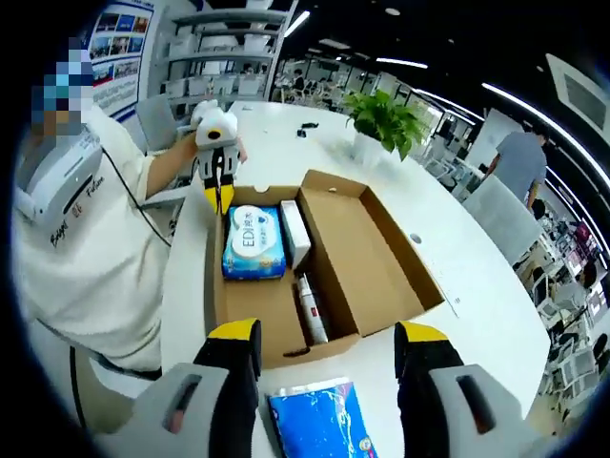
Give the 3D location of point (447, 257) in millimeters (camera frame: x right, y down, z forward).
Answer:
(379, 73, 515)

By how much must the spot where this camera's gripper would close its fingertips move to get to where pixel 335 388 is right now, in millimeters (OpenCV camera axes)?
(5, 119, 46)

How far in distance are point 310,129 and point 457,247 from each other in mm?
957

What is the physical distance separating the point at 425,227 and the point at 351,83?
5410mm

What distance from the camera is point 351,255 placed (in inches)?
11.96

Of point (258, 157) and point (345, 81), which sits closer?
point (258, 157)

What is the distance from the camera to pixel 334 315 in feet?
0.836

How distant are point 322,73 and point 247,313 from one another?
5643 mm

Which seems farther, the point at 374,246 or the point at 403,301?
the point at 374,246

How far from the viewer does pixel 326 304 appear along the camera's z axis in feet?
0.906

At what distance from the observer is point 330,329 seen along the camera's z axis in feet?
0.845

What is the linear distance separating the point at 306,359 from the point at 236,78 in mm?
2622

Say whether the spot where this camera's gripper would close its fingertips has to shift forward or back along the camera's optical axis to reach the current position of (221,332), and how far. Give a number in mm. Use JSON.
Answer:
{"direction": "back", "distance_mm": 45}

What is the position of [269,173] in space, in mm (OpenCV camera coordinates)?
(-158, -181, 577)

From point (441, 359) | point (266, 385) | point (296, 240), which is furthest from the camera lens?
point (296, 240)

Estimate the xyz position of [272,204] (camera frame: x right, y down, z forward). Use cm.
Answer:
(-9.8, -5.6, 39.1)

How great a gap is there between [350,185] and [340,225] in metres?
0.124

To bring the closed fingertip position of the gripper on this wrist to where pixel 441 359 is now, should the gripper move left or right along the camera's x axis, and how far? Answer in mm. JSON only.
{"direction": "right", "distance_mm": 40}

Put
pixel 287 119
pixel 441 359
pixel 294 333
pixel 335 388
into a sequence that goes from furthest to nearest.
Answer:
pixel 287 119 > pixel 294 333 > pixel 335 388 > pixel 441 359

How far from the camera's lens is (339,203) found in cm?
40.4

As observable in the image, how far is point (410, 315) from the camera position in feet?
0.859

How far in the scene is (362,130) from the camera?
712mm

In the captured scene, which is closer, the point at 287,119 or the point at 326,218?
the point at 326,218

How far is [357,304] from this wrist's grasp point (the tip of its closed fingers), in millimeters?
119

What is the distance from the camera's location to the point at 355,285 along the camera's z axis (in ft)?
0.852

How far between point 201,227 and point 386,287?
0.370 meters

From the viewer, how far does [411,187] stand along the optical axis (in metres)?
0.814
